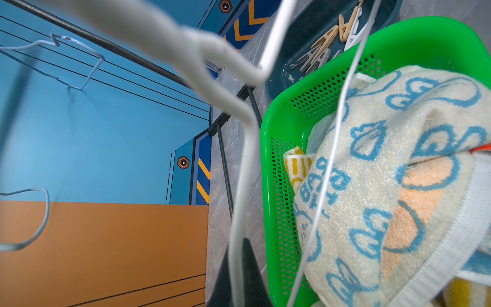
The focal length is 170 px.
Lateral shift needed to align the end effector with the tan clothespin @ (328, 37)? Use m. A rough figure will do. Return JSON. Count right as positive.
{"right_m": 0.19}
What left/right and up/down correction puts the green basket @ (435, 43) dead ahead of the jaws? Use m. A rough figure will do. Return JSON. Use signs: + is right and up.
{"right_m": 0.21, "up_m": 0.10}
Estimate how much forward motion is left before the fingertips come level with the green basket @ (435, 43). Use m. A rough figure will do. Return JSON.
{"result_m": 0.15}
